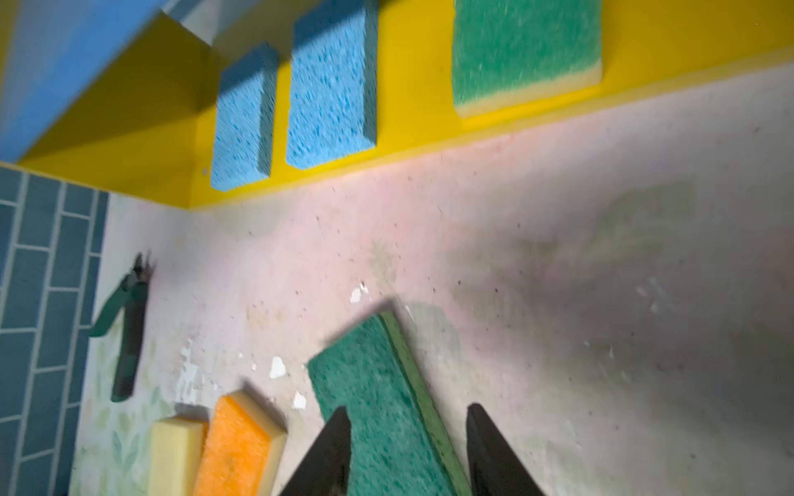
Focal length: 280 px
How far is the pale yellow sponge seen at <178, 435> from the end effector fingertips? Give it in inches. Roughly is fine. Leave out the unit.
12

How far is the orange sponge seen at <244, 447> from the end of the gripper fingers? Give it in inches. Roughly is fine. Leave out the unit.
8

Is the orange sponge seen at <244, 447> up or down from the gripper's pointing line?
down

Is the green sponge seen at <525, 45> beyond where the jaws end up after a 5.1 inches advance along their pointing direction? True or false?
False

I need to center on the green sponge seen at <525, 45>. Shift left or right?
right

